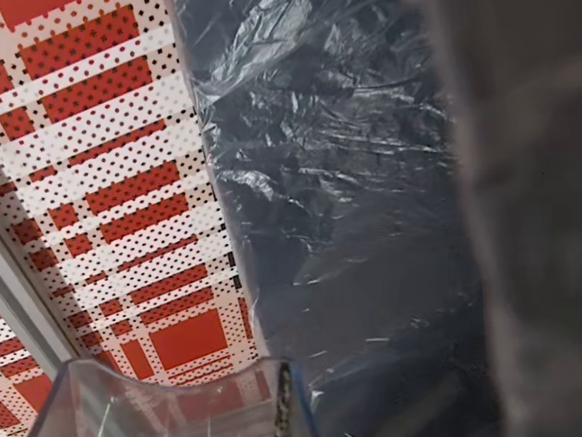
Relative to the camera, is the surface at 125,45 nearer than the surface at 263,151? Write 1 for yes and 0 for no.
0
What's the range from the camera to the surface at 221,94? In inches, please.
Approximately 9.3 inches.
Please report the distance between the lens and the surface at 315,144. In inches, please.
Approximately 9.6 inches.
